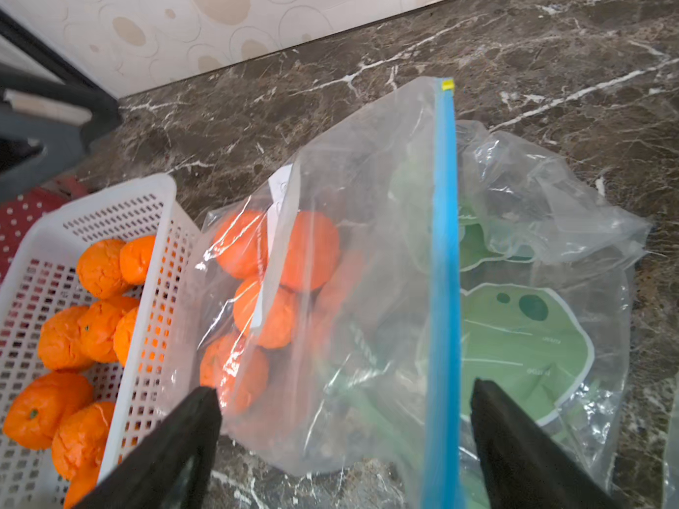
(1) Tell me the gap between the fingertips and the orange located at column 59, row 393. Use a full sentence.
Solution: Measured at the fingertips, my distance to the orange located at column 59, row 393 is 420mm.
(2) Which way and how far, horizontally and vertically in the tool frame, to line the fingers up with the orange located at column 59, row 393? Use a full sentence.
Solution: In gripper coordinates, pointing the fingers straight at the orange located at column 59, row 393 calls for a shift of 308mm left and 230mm down.
